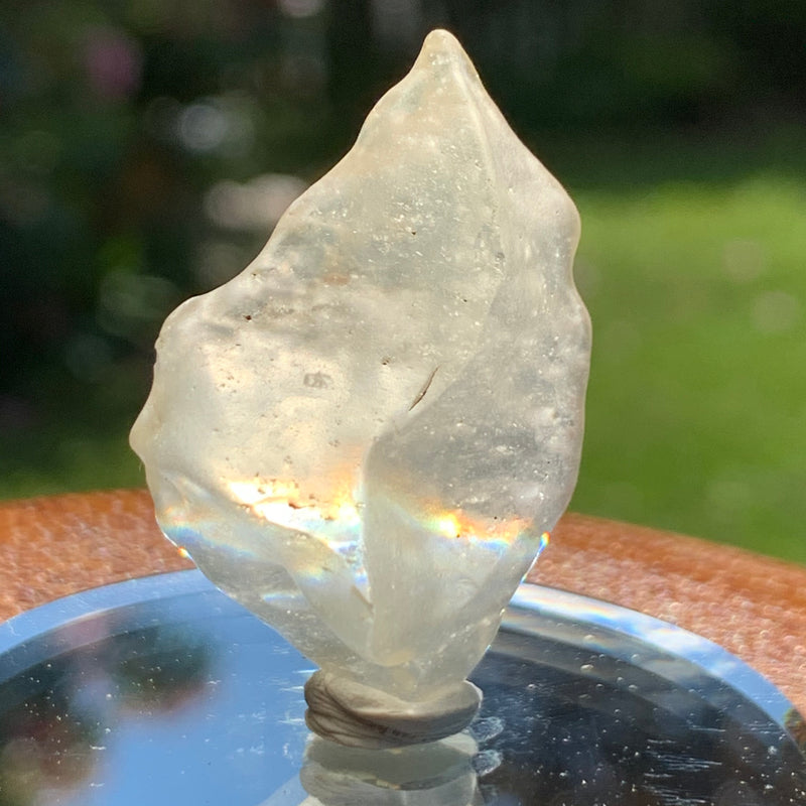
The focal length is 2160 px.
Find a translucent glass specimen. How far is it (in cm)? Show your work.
Position in the image: (383, 399)
Endpoints: (312, 721), (458, 46)
Span in the image = √((458 − 312)² + (721 − 46)²) = 691 px
True span ≈ 3.7 cm
Depth = focal length × true span ÷ span in the image = 2160 × 3.7 ÷ 691 = 11.6 cm
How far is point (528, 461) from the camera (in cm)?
11.8
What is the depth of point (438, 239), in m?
0.12
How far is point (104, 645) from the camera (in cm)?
13.3
